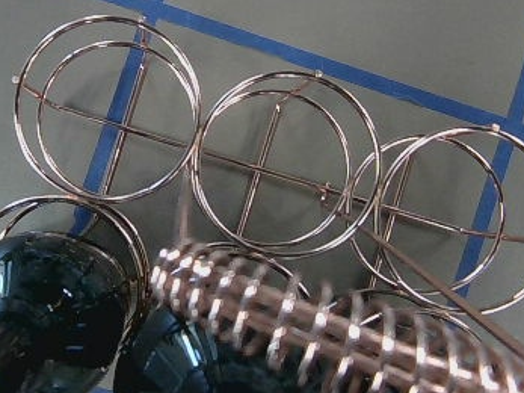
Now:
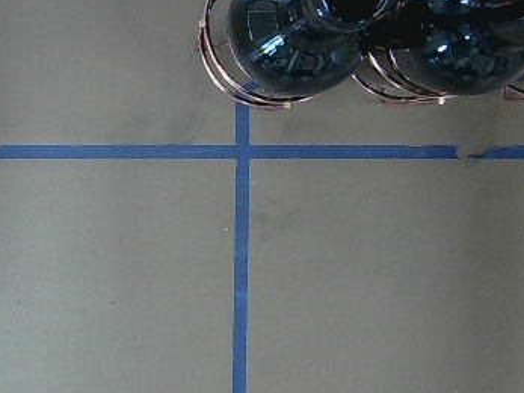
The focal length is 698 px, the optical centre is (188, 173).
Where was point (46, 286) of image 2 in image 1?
out of view
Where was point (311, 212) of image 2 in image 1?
out of view
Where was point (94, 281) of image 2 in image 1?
out of view
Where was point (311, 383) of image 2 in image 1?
out of view
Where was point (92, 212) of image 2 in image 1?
out of view
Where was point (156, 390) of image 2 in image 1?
out of view
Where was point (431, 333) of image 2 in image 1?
out of view
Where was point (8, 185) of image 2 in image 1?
out of view
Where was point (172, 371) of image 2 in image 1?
out of view
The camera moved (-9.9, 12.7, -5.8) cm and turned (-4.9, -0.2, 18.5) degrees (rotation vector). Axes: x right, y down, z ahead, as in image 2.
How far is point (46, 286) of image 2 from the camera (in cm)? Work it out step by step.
Same point in image 1: out of view, so can't triangulate
Depth ≈ 51.0 cm
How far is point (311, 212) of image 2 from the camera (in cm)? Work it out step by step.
Same point in image 1: out of view, so can't triangulate
Depth ≈ 50.9 cm
